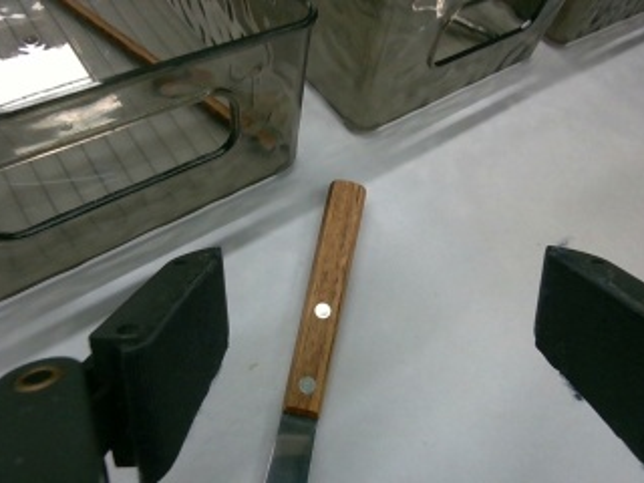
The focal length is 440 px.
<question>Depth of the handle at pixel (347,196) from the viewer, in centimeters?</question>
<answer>18.9 centimeters.</answer>
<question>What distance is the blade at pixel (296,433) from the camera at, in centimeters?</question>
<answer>It's roughly 14.7 centimeters from the lens.</answer>
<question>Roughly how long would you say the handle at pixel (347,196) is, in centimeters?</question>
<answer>Around 9.8 centimeters long.</answer>
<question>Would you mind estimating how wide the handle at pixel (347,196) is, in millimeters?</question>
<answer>Something like 14 millimeters.</answer>
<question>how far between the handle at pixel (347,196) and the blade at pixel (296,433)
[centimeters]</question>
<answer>About 9.6 centimeters apart.</answer>
